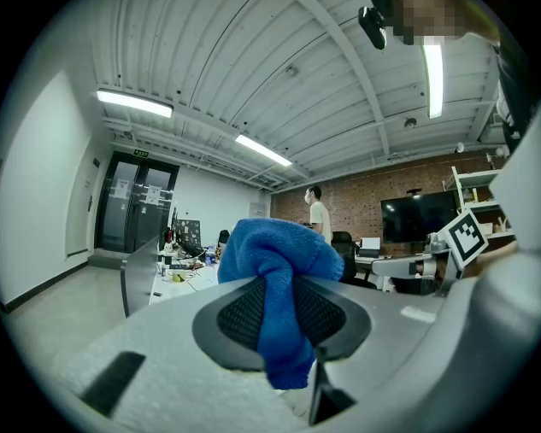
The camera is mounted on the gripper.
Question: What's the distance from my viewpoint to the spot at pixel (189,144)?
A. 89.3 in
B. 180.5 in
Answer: A

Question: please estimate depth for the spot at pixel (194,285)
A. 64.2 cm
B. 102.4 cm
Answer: A

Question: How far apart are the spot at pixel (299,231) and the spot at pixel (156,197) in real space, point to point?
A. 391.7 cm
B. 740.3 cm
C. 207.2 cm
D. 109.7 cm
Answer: A

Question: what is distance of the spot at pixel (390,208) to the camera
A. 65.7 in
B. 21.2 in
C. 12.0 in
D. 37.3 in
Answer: A

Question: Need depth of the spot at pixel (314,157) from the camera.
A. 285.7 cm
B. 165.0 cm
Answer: A

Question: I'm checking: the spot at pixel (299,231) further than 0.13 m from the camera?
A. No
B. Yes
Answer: A

